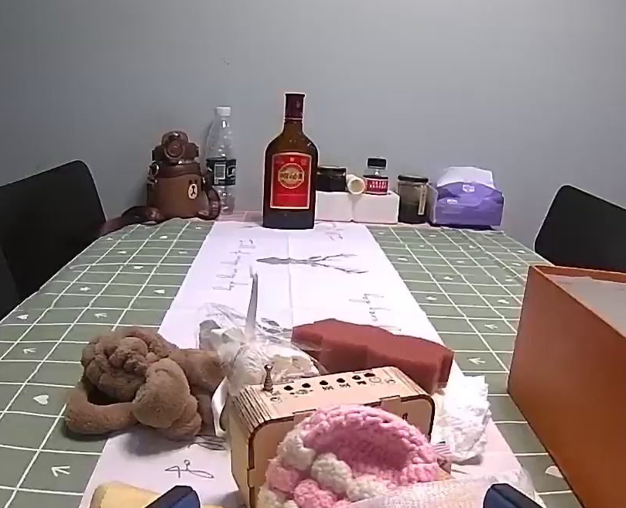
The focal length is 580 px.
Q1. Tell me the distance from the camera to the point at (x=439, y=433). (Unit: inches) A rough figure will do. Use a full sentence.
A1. From where the picture was taken, the point at (x=439, y=433) is about 16 inches away.

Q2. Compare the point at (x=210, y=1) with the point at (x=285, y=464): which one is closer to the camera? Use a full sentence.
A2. The nearer to the camera, of the point at (x=210, y=1) and the point at (x=285, y=464), is the point at (x=285, y=464).

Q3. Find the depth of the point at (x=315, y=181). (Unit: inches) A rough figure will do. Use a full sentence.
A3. The camera sees the point at (x=315, y=181) at a depth of 43 inches.

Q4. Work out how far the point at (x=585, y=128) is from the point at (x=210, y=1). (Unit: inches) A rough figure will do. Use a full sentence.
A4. The point at (x=585, y=128) and the point at (x=210, y=1) are 35 inches apart.

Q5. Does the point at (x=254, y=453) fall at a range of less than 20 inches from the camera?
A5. yes

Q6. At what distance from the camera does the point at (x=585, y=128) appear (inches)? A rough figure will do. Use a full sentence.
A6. From the lens, the point at (x=585, y=128) is about 49 inches away.

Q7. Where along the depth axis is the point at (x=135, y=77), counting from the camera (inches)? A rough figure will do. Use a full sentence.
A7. The point at (x=135, y=77) is at a depth of 46 inches.

